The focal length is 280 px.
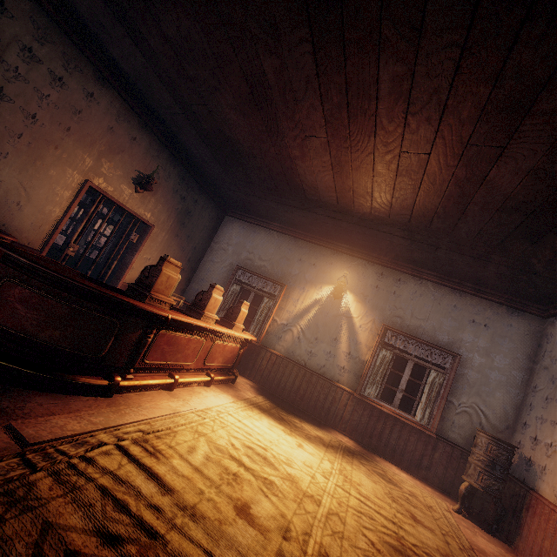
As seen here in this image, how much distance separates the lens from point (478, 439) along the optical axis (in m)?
4.61

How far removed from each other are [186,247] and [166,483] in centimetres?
607

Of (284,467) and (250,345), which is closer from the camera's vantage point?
(284,467)

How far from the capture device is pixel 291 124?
12.5 feet

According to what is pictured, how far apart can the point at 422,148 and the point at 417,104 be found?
59 centimetres

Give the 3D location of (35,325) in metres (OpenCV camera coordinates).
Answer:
(-2.20, 0.42, 2.51)

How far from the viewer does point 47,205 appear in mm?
4359

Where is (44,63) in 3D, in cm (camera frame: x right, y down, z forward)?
(-317, -292, 377)

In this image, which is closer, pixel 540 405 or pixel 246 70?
pixel 246 70

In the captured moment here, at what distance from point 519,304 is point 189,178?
24.9 feet

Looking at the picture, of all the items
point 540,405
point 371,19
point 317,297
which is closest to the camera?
point 371,19

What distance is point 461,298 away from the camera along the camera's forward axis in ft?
19.5

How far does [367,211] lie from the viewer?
5.02m

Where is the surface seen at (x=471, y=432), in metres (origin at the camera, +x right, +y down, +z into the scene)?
(3.61, 2.88, 5.22)

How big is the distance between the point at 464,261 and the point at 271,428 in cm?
448

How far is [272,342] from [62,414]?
4.82 m

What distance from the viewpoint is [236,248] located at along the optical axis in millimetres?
7902

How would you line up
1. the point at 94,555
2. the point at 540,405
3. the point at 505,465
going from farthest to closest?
the point at 540,405
the point at 505,465
the point at 94,555

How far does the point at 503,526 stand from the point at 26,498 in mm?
6160

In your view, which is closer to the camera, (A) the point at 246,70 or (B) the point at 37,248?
(A) the point at 246,70

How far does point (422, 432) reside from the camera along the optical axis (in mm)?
5391

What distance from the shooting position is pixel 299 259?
7.25m

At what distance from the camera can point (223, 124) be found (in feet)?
14.8
